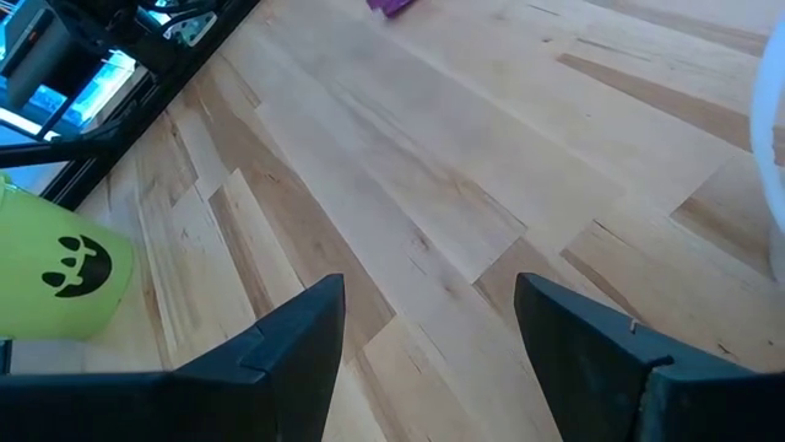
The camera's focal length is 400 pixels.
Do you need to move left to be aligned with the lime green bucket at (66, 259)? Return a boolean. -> True
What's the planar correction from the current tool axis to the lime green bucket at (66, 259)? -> Left by 30.3 cm / down by 9.6 cm.
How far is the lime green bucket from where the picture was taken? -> 34.4 cm.
